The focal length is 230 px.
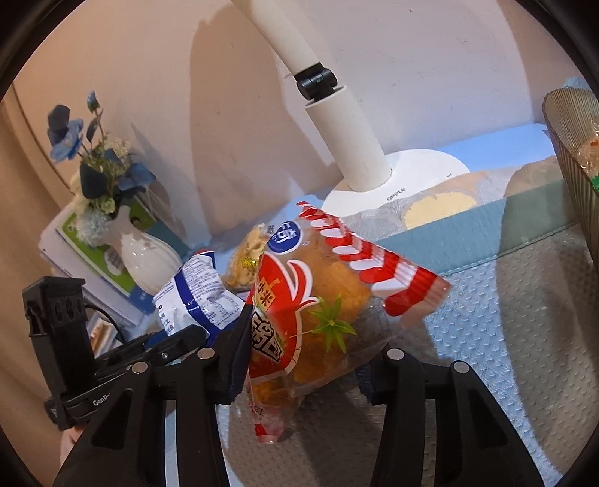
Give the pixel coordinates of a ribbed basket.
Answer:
(572, 157)

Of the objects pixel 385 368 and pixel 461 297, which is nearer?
pixel 385 368

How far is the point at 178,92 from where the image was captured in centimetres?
23.6

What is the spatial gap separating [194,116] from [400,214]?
0.972 feet

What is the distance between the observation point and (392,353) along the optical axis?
2.98 inches

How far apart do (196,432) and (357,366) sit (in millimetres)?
61

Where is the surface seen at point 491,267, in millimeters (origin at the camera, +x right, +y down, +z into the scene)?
(112, 9, 100)

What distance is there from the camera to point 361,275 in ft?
0.280

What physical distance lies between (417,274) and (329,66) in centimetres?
23.8

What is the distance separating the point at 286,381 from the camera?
0.291 ft

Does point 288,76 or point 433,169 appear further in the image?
point 288,76

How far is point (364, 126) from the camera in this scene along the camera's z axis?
0.183 metres

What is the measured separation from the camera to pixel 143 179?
22.2cm

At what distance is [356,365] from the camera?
78 mm

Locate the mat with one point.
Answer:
(505, 318)

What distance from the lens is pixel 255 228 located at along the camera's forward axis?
0.234 m

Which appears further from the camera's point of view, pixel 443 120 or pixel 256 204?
pixel 256 204

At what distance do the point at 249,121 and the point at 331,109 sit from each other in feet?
0.459

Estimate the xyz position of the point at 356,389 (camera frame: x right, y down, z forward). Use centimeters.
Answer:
(3.2, 7.6, 10.8)
